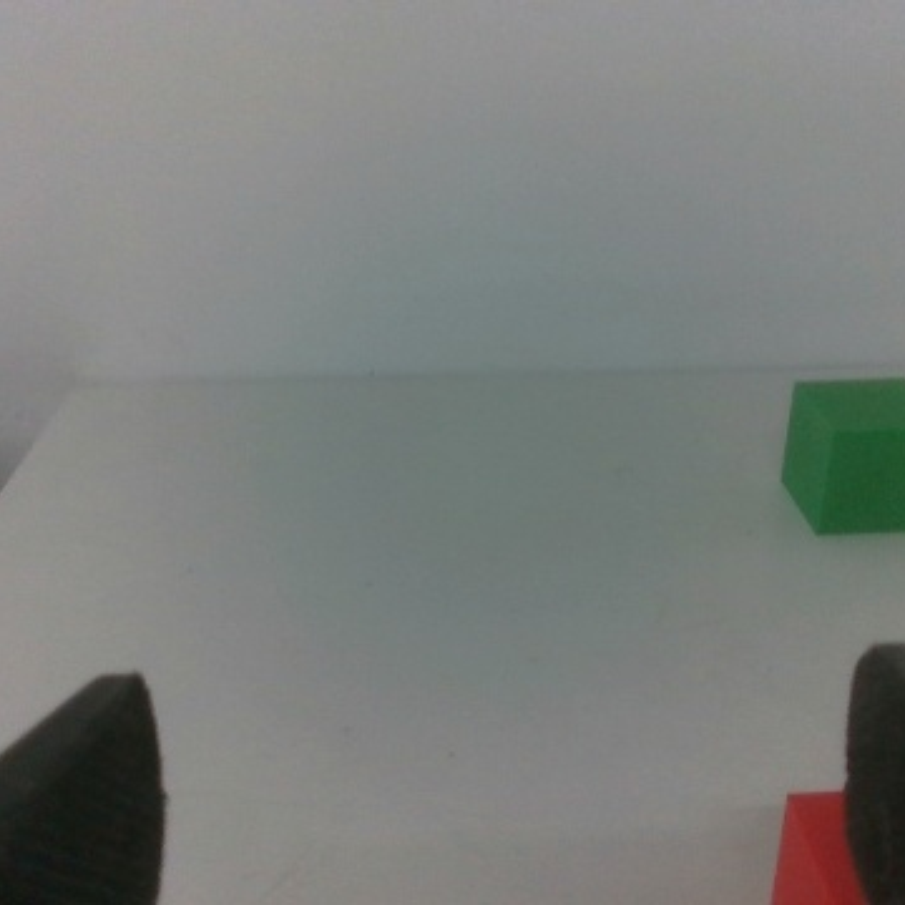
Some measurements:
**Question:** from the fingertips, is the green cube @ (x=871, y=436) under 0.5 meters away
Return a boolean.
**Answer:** True

